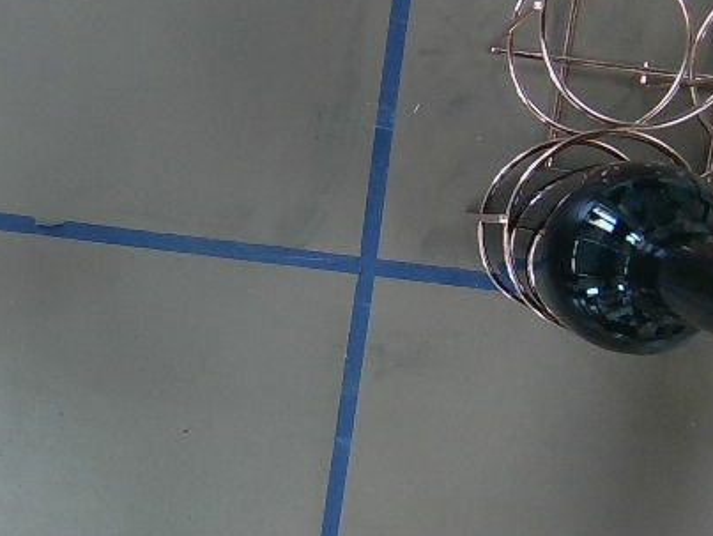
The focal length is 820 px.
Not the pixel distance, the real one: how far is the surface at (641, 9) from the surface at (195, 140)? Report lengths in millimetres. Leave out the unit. 252
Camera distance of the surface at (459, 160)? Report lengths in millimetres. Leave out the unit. 460
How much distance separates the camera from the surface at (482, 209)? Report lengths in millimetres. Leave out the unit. 454
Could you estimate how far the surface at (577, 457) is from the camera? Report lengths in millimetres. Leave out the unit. 479
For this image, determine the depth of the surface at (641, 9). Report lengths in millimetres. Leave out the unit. 455
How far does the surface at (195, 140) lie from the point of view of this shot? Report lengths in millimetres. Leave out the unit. 455
